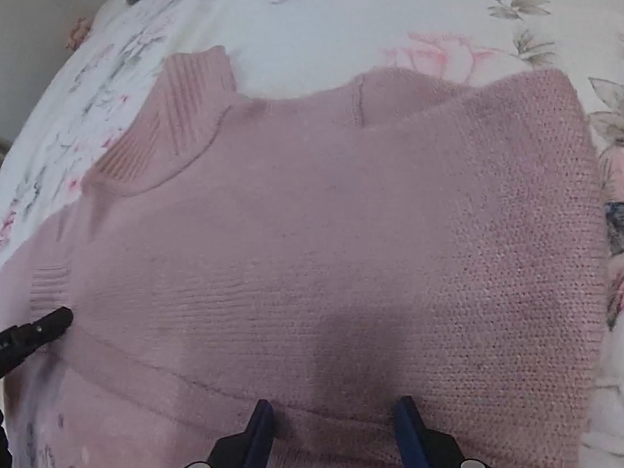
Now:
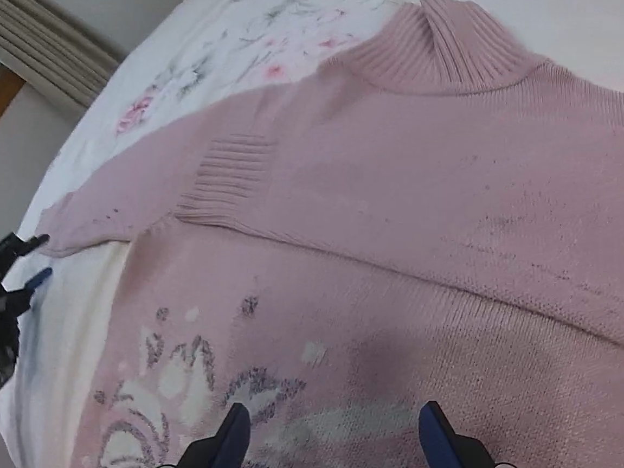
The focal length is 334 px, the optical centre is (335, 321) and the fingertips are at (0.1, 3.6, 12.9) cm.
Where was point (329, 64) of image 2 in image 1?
[86, 183]
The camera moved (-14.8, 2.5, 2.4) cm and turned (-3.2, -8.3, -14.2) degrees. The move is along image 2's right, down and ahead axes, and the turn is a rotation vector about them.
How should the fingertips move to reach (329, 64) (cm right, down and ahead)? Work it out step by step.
In image 1: (86, 183)
Lens distortion: too large to triangulate
Estimated depth ≈ 21.3 cm
Right of the camera ≈ -0.5 cm
Down from the camera ≈ -21.0 cm
From the fingertips = (right, down, depth) − fingertips = (-0.5, -21.0, 21.3) − (0.1, 3.6, 12.9) = (-0.6, -24.6, 8.4) cm
Between the fingers? no
